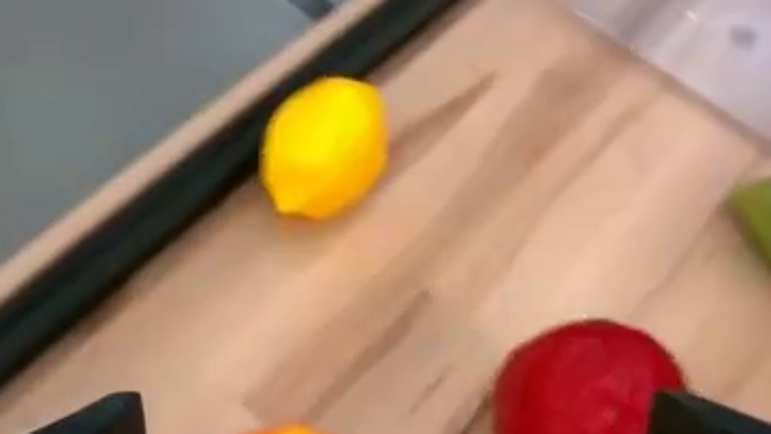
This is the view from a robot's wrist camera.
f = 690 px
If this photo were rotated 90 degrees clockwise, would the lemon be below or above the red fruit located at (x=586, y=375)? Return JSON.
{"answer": "above"}
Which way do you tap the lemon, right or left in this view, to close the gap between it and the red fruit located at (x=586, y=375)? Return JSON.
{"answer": "right"}
